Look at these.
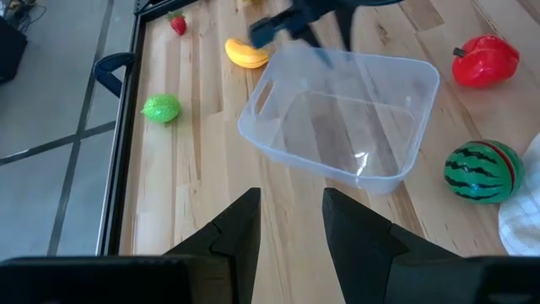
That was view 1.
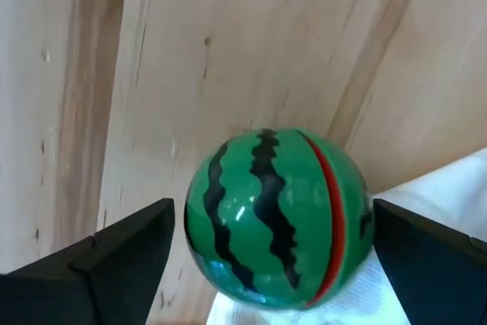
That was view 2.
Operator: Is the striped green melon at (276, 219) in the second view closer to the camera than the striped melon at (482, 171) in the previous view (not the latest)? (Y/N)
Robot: Y
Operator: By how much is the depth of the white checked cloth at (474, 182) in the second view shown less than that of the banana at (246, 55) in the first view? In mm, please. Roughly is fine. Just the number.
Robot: 335
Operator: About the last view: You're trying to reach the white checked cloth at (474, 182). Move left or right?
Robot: right
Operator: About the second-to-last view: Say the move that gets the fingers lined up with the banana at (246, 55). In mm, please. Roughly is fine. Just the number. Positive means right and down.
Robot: [-54, -56]
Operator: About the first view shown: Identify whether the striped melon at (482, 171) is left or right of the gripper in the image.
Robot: right
